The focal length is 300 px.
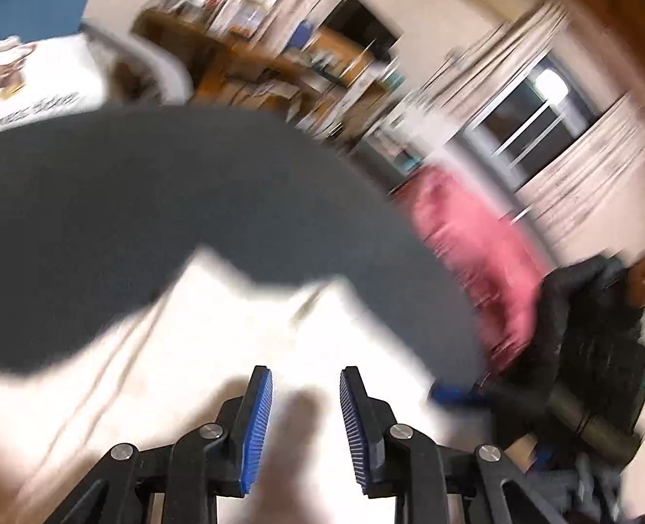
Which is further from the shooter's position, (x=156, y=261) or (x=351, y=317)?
(x=351, y=317)

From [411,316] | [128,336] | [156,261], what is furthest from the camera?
[411,316]

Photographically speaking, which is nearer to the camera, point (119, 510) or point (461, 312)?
point (119, 510)

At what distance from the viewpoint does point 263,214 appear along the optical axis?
26.8 cm

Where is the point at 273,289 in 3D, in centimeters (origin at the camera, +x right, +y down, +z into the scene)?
(-3.5, 1.9, 21.5)

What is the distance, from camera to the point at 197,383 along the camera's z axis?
13.2 centimetres

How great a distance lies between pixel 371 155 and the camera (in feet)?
8.037

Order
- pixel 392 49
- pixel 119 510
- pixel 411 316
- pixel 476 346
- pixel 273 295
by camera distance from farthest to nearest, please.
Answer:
1. pixel 392 49
2. pixel 476 346
3. pixel 411 316
4. pixel 273 295
5. pixel 119 510

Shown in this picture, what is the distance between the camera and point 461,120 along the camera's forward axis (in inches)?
90.99

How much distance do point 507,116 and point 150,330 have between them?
121.80 inches

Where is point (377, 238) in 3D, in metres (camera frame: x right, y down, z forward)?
(0.070, -0.030, 0.381)

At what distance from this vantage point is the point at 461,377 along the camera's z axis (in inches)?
11.76

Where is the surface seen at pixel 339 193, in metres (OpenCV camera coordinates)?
(0.023, -0.093, 0.402)

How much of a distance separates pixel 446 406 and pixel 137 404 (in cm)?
25.1

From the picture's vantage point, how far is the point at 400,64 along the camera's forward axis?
2255 millimetres

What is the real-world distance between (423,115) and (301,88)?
1.473 metres

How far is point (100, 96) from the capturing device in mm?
427

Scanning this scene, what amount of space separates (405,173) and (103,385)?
8.408 ft

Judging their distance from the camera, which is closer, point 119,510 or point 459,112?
point 119,510

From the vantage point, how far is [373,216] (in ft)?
1.386

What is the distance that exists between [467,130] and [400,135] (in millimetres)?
662

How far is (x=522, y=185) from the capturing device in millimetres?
2352

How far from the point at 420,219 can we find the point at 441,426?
2.580 ft
